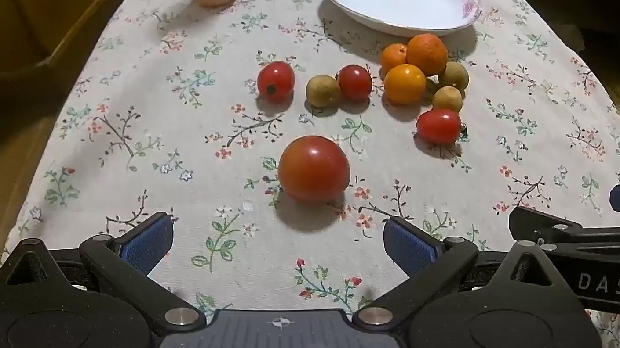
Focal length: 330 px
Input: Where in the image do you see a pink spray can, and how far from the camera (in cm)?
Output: not visible
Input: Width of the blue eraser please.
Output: no blue eraser in this image
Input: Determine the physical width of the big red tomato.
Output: roughly 4.3 cm
